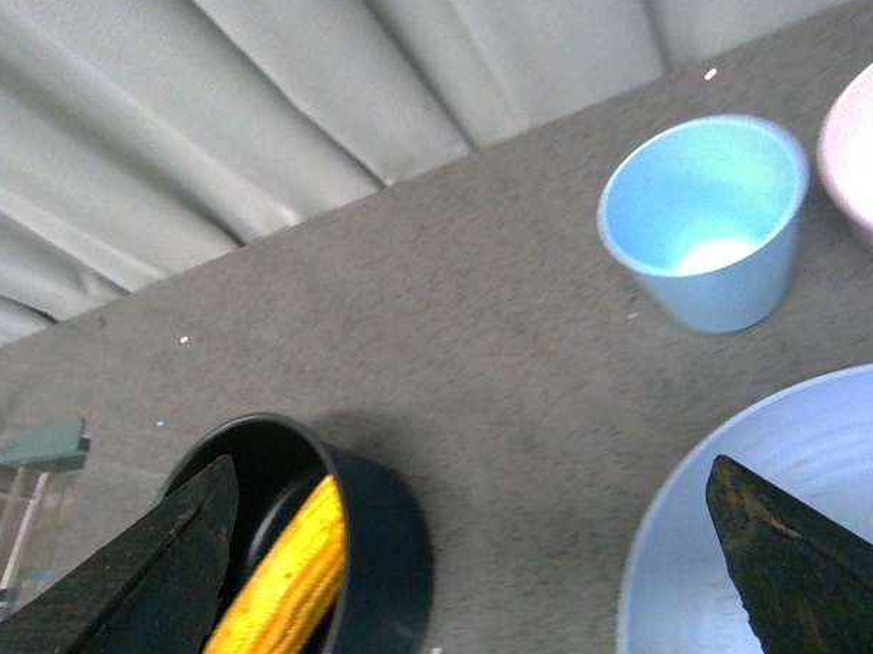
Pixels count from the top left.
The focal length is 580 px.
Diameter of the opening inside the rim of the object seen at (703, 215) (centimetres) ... 7.0
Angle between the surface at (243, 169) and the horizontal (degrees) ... 84
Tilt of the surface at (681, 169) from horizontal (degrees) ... 72
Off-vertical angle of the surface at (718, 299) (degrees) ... 8
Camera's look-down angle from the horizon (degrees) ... 48
